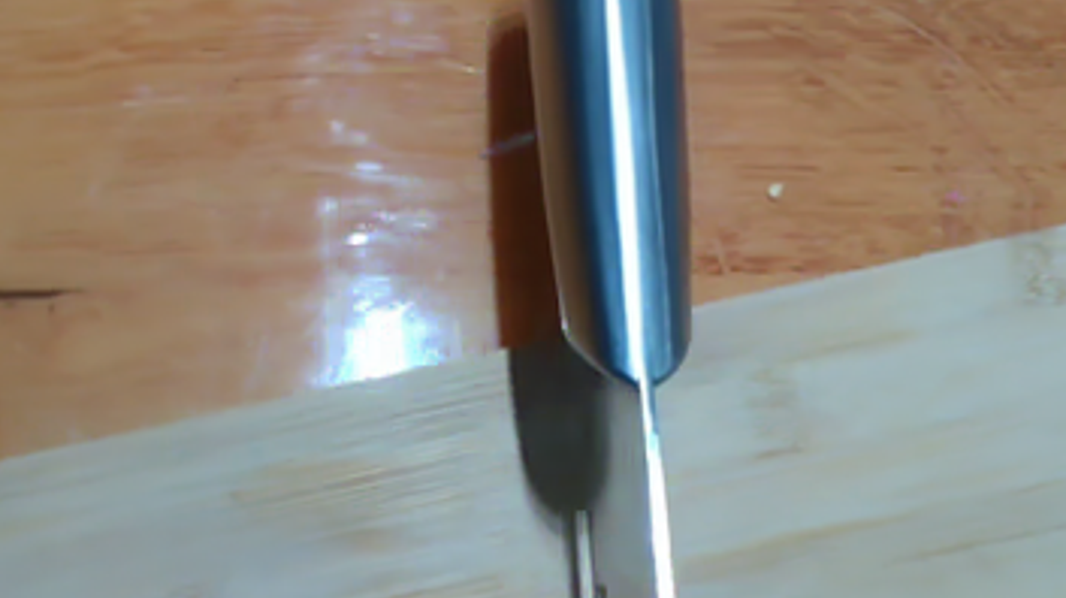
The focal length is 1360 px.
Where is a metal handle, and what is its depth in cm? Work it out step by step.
Location: (608, 55)
Edges: (537, 111), (685, 103)
Size in the image = sqrt((685 - 537)**2 + (111 - 103)**2) = 148 px
Actual size ~ 2.0 cm
Distance from the camera = focal length * actual size / size in the image = 1360 * 2.0 / 148 = 18.4 cm
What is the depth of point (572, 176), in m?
0.188
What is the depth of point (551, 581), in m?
0.282
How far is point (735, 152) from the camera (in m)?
0.314
